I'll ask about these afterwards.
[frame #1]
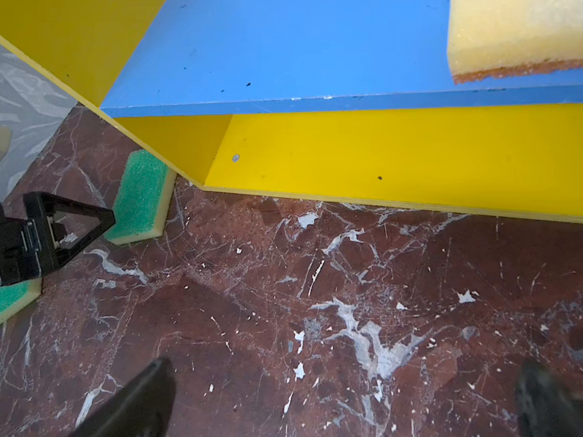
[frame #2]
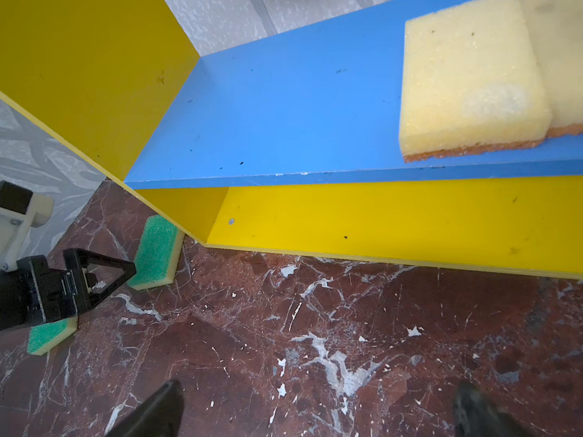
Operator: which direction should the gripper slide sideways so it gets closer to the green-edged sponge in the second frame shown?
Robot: Left.
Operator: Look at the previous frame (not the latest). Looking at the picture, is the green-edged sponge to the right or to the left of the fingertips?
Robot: Left.
